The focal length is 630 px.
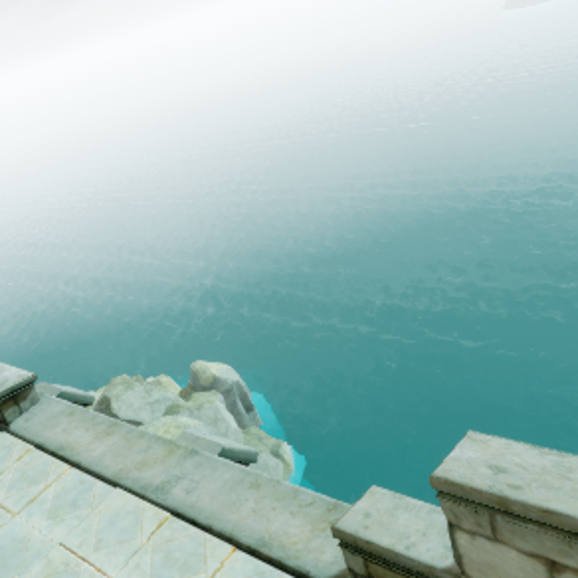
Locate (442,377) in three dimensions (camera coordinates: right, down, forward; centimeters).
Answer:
(1089, 609, 5395)

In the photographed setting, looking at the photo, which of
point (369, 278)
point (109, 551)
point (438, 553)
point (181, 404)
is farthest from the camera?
point (369, 278)

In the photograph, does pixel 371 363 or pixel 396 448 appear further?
pixel 371 363

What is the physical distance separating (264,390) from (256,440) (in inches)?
590

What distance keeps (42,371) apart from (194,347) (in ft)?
59.6

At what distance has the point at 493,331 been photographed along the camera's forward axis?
56364 mm

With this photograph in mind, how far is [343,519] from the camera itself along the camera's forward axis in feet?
18.2

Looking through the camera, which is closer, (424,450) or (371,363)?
(424,450)

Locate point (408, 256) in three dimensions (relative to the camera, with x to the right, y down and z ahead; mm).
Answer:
(13748, -4585, 82682)

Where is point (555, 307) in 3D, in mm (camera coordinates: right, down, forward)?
(21225, 815, 59846)

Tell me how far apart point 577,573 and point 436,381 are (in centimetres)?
5058

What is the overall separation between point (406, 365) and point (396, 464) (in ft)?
27.0

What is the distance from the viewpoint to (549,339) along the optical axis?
5751 centimetres

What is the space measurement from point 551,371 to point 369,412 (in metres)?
14.5

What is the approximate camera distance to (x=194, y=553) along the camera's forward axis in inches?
249

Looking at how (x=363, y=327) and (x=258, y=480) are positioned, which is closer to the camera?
(x=258, y=480)

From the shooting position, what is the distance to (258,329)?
67438 mm

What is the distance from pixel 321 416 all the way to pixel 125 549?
46.2 metres

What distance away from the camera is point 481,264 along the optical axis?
73903 millimetres

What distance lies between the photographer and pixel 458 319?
57733 mm

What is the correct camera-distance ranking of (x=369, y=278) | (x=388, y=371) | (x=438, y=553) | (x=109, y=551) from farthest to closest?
(x=369, y=278), (x=388, y=371), (x=109, y=551), (x=438, y=553)

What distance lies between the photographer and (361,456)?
50.8m

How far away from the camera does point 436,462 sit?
163ft
